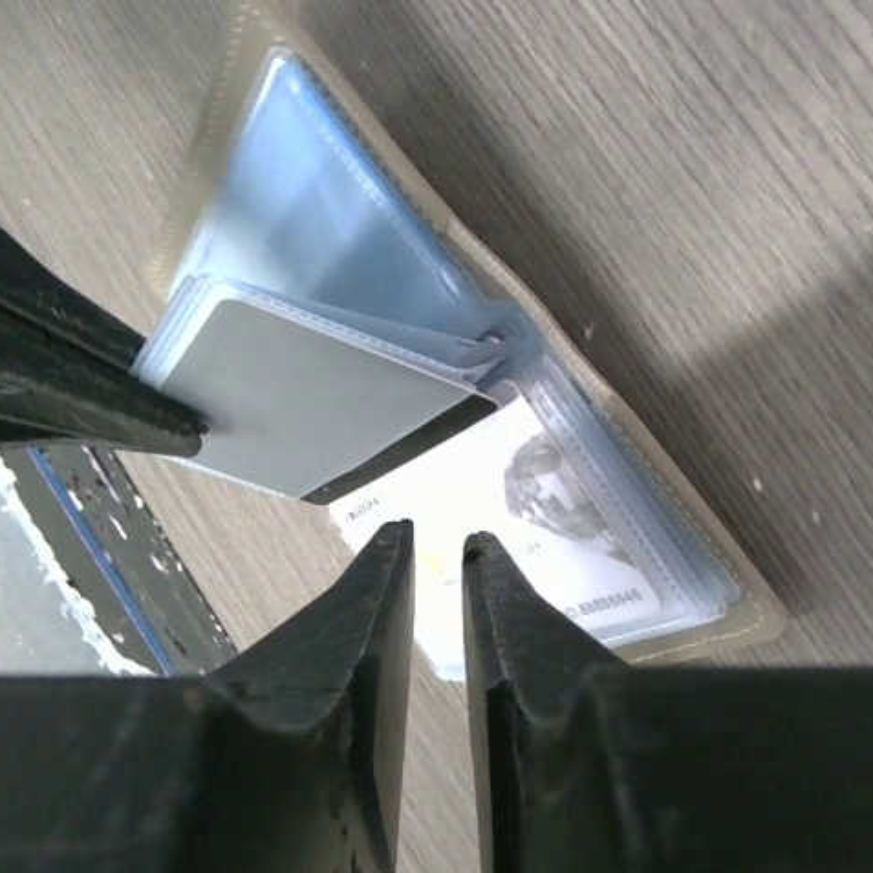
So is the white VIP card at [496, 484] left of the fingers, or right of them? right
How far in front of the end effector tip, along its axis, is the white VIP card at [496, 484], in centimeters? roughly 2.5 centimeters
